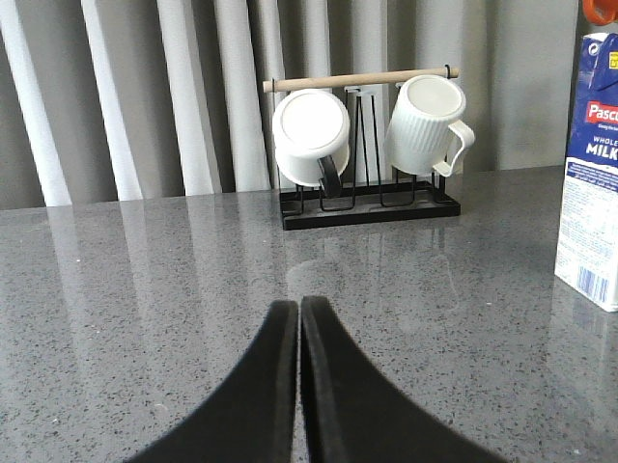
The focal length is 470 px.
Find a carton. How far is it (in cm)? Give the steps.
Position in the image: (586, 258)
Edges: (586, 36), (586, 296)
Apparent size = 296 − 36 = 260 px
Physical size ≈ 20.3 cm
Distance from the camera = focal length × physical size ÷ apparent size = 470 × 20.3 ÷ 260 = 36.7 cm
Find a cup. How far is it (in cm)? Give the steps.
Position in the image: (426, 122)
Edges: (418, 174), (448, 79)
Apparent size = √((448 − 418)² + (174 − 79)²) = 100 px
Physical size ≈ 11.6 cm
Distance from the camera = focal length × physical size ÷ apparent size = 470 × 11.6 ÷ 100 = 54.5 cm
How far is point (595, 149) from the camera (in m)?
0.368
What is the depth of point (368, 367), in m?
0.081
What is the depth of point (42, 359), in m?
0.352
